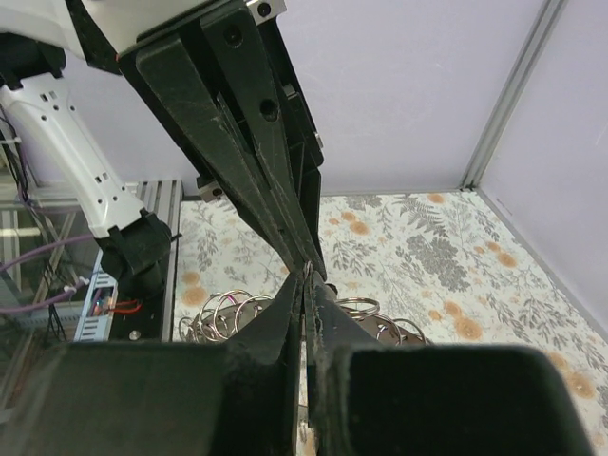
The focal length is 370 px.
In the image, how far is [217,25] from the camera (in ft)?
0.473

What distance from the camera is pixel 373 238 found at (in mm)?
752

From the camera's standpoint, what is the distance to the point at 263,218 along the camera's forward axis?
6.56 inches

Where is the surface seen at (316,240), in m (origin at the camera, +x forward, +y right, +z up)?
(0.188, 0.005, -0.004)

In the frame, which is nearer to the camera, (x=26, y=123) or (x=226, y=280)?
(x=26, y=123)

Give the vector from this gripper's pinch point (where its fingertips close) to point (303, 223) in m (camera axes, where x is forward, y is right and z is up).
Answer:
(0.020, -0.001, 0.022)

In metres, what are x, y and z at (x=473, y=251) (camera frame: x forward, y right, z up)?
(0.756, 0.339, -0.039)

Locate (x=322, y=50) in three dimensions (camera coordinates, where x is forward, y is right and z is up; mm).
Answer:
(695, 28, 341)

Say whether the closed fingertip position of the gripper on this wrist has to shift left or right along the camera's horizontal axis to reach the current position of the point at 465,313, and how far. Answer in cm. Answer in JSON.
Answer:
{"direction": "right", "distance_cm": 27.3}

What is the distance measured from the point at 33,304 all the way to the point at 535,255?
921 mm

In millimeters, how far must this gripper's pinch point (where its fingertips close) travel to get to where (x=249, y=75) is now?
88

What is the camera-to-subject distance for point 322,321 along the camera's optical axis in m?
0.093

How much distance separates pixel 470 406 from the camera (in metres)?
0.031

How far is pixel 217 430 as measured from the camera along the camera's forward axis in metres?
0.030

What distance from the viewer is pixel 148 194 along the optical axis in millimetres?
777

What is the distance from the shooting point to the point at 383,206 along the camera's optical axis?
2.744 feet

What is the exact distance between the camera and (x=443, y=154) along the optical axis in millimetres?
915

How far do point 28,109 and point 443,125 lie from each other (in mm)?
777

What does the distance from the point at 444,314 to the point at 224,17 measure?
594 mm

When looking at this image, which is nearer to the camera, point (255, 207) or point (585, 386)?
point (255, 207)

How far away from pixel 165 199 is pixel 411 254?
1.676 ft

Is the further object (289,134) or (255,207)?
(289,134)

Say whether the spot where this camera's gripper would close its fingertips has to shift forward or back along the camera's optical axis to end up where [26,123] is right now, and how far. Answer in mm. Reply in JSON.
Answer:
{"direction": "forward", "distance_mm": 268}

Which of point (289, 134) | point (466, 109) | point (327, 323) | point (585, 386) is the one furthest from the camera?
point (466, 109)

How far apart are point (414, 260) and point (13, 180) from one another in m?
0.831

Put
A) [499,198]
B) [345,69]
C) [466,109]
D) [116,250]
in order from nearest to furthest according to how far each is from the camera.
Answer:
[116,250] → [345,69] → [466,109] → [499,198]

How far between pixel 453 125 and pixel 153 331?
76.0cm
